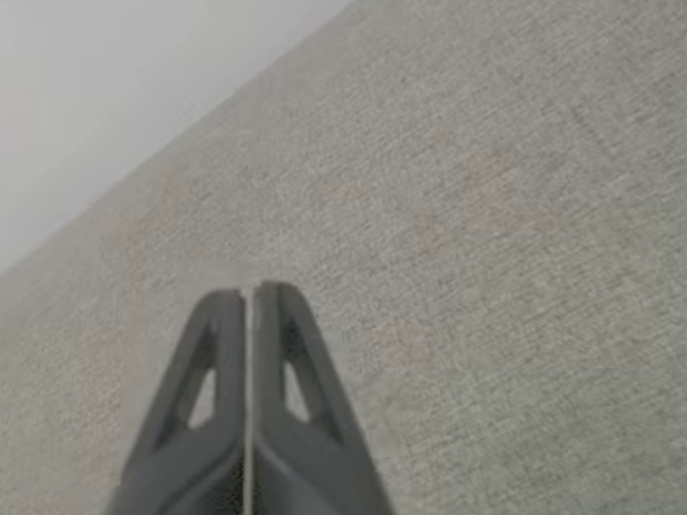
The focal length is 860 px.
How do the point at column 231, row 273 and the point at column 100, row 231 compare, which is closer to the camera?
the point at column 231, row 273
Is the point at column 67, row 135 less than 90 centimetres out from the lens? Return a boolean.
true
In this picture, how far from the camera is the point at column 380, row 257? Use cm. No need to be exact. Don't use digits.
twenty-seven centimetres
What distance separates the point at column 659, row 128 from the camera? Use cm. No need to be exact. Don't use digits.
twenty-four centimetres
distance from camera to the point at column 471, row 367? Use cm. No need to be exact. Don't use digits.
twenty-three centimetres
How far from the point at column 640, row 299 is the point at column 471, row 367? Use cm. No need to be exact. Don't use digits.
four centimetres
